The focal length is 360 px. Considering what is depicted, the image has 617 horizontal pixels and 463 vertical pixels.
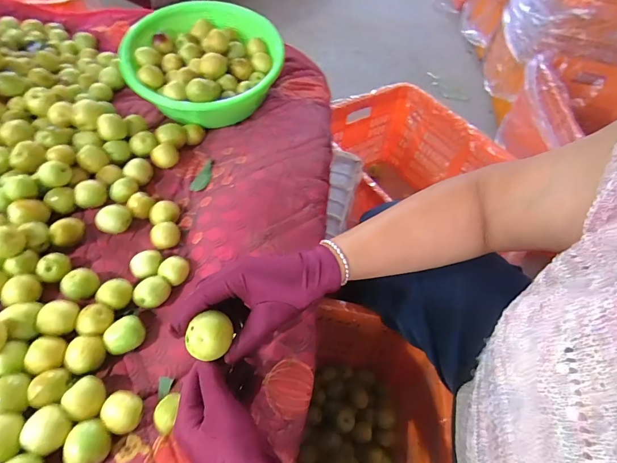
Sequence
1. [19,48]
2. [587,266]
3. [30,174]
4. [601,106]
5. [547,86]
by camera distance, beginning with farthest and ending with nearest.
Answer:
[601,106] → [547,86] → [19,48] → [30,174] → [587,266]

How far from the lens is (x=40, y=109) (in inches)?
22.43

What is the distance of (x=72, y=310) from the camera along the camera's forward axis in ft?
1.34

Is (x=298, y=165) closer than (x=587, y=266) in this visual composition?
No

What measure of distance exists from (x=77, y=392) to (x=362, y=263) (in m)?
0.32

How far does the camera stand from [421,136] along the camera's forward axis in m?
1.09

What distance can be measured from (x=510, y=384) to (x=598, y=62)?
1324 mm

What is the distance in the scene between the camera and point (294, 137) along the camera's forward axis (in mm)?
594

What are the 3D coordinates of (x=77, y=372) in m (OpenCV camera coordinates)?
(-0.247, 0.150, 0.382)

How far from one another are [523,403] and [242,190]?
1.314 ft

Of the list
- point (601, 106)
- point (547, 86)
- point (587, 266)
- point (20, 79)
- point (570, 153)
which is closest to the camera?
point (587, 266)

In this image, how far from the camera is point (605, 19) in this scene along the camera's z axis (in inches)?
42.88

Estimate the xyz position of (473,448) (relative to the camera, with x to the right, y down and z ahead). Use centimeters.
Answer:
(14.4, 19.0, 31.4)

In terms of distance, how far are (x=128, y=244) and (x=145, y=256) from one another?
57 mm

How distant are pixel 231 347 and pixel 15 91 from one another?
0.58m

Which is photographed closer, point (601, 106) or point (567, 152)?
point (567, 152)

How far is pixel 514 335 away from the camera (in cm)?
26.9

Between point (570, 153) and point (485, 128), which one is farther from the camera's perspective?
point (485, 128)

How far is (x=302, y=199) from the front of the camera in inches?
20.67

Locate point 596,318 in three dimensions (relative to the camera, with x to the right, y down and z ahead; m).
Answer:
(0.171, 0.052, 0.213)

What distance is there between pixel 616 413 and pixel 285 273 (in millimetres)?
246

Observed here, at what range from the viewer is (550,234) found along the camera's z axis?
0.984 feet

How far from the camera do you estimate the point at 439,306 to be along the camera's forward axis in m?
0.48
